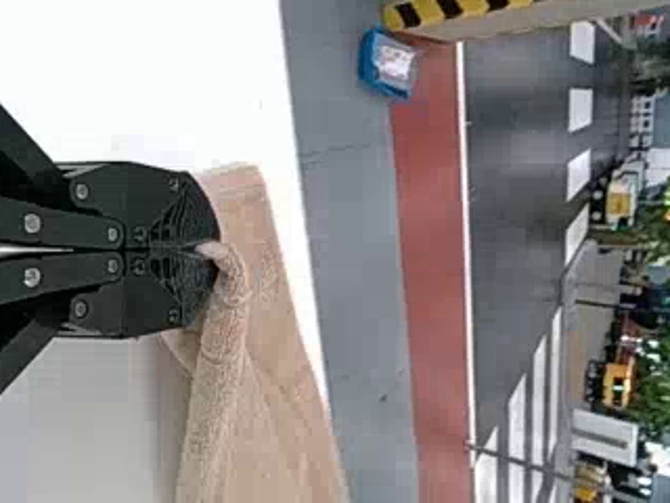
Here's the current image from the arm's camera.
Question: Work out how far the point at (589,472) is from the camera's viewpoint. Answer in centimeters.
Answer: roughly 727.7 centimeters

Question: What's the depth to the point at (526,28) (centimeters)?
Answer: roughly 226.2 centimeters

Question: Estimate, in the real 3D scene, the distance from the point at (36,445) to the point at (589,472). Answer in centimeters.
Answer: roughly 904.2 centimeters

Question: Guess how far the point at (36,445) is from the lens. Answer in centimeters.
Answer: roughly 29.9 centimeters

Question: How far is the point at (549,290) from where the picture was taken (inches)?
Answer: roughly 215.2 inches

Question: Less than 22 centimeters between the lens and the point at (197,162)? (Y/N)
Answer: N

